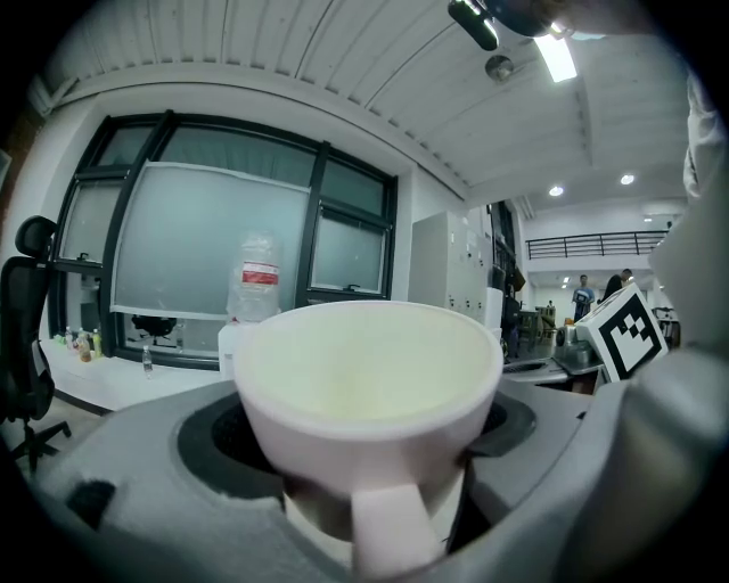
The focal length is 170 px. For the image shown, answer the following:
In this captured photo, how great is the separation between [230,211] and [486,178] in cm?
303.8

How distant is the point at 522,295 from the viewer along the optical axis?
11.459 ft

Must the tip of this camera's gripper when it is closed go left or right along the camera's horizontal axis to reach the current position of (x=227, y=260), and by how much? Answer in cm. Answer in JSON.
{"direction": "left", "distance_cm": 106.0}

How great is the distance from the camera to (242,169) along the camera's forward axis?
113.7 cm

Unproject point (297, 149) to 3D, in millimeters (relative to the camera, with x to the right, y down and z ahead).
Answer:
(-676, -1433, 1380)

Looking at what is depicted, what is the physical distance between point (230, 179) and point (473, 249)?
7.387 ft

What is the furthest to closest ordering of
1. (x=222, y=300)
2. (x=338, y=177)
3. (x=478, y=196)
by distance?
(x=478, y=196) > (x=338, y=177) > (x=222, y=300)

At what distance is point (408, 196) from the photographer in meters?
1.688

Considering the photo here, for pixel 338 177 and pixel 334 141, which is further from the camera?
pixel 338 177

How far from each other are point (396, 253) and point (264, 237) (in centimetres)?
133.2

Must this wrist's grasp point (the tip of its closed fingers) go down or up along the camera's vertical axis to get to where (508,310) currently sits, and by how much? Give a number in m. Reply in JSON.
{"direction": "down", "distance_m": 0.223}

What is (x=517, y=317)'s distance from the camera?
2.092 meters

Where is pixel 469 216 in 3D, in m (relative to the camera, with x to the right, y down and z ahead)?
(1.641, -1.169, 2.328)

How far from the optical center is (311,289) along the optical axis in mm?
1398

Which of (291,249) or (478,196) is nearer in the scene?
(291,249)

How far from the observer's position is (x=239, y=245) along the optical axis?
69.0cm

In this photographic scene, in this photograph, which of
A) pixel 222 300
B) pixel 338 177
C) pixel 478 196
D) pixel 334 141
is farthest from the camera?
pixel 478 196

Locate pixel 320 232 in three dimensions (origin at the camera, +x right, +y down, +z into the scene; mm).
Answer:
(-402, -533, 1489)

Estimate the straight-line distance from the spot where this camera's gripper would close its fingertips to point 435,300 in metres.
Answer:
1.352

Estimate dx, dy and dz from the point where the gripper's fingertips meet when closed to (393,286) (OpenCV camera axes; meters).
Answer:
(0.291, -0.106, 1.668)

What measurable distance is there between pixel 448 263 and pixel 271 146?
1957 millimetres

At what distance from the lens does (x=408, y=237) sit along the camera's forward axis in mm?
1657

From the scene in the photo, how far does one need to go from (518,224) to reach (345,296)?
607.3cm

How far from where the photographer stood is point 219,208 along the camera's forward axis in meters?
1.028

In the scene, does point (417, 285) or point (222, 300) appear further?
point (417, 285)

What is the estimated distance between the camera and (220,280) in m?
1.080

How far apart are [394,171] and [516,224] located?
517.4 cm
